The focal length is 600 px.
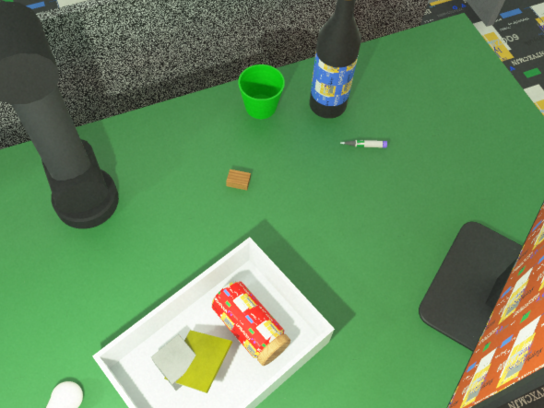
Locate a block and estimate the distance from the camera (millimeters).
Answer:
[238,180], 1093 millimeters

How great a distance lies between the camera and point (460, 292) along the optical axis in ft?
3.31

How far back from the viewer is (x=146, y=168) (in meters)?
1.12

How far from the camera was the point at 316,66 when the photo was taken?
108.7cm

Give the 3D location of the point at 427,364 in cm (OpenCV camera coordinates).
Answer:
(24.8, 25.6, 95.9)

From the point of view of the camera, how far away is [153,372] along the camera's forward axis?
3.073ft

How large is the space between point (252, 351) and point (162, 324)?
15.8 cm

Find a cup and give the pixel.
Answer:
(261, 88)

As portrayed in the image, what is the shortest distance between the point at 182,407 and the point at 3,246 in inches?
16.74

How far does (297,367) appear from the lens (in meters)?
0.92

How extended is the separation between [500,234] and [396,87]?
0.37 metres

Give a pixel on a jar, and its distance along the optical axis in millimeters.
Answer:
[250, 322], 914 millimeters

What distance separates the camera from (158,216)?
1070 millimetres

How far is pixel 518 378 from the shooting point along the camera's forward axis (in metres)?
0.54

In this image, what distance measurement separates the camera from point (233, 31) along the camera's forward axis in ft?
4.27

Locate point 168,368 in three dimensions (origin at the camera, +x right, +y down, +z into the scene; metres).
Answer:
(-0.154, 0.245, 0.888)

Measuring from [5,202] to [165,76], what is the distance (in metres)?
0.46
